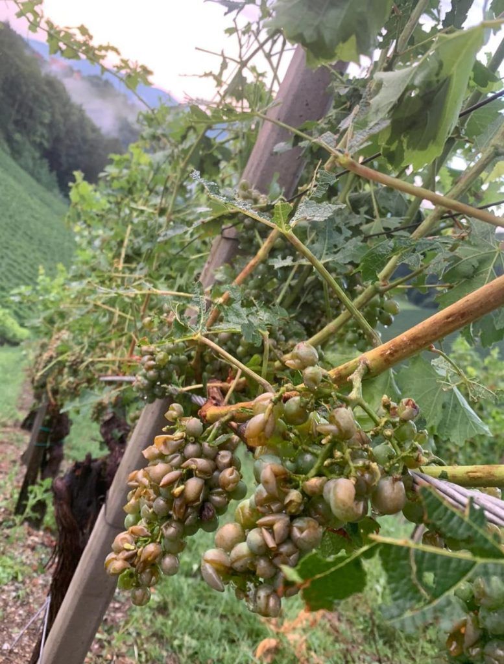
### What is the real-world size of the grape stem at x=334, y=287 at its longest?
Looks like 10.3cm.

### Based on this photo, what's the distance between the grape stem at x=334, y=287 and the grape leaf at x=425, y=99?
~14.1cm

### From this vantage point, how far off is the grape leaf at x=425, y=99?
47.8cm.

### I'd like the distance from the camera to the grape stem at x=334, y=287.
50.8cm, roughly.

